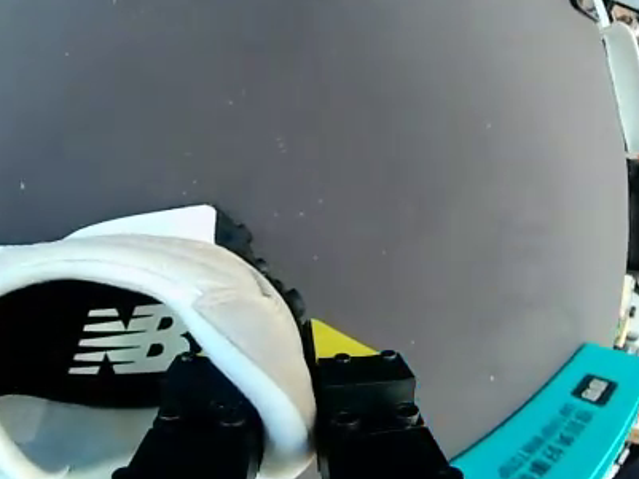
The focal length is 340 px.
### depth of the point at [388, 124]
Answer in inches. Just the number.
7.8

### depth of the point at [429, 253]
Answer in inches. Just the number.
8.7

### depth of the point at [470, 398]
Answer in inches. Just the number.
10.5

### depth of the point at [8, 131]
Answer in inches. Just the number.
4.4

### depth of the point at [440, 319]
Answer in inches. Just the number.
9.2

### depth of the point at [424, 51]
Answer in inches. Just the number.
8.0

